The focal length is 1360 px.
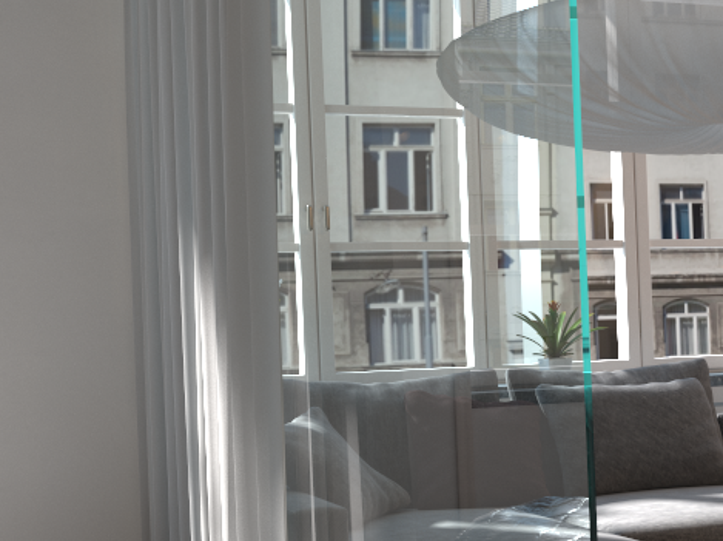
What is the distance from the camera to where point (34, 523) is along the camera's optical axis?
401cm

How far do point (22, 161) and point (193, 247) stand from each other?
1208mm

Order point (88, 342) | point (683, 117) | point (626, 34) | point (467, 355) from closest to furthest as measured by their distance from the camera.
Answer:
1. point (467, 355)
2. point (626, 34)
3. point (683, 117)
4. point (88, 342)

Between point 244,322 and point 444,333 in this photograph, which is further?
point 244,322

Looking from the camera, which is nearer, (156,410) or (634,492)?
(156,410)

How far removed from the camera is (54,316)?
13.3 feet

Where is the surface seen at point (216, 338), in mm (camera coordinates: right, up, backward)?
(-279, -133, -2693)

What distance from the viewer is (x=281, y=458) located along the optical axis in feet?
7.91

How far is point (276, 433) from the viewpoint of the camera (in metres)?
2.41

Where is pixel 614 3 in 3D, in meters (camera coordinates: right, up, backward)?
(0.48, 0.51, -2.60)

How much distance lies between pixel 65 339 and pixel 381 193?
221 centimetres

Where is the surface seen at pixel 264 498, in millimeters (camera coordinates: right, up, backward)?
(-169, -399, -2395)

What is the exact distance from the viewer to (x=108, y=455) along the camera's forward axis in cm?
408

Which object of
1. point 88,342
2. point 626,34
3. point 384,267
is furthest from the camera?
point 88,342

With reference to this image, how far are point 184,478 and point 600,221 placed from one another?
172 feet

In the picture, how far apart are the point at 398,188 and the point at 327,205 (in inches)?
15.7

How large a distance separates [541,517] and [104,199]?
111 inches

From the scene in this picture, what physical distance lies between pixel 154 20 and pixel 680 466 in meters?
2.36

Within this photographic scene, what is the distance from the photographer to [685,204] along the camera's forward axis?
176 feet

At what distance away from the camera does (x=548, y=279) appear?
4.87 feet

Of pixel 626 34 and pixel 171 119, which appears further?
pixel 171 119

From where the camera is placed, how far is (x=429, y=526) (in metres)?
1.89

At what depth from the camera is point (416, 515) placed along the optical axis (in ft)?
6.36
